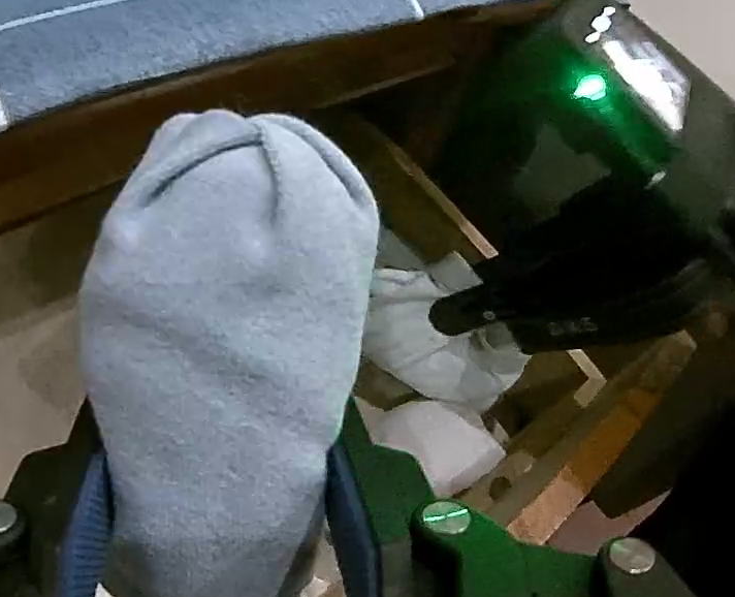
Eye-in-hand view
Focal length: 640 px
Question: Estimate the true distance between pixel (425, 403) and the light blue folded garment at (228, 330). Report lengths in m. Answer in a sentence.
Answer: distance from pixel (425, 403) to the light blue folded garment at (228, 330) is roughly 0.258 m

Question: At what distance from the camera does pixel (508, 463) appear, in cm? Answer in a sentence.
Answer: Pixel (508, 463) sits 33.2 cm from the camera.

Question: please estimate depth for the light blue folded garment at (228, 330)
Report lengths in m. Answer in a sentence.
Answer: The camera sees the light blue folded garment at (228, 330) at a depth of 0.093 m.

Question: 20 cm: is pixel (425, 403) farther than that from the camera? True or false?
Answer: True.

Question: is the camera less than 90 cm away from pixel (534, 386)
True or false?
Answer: True.

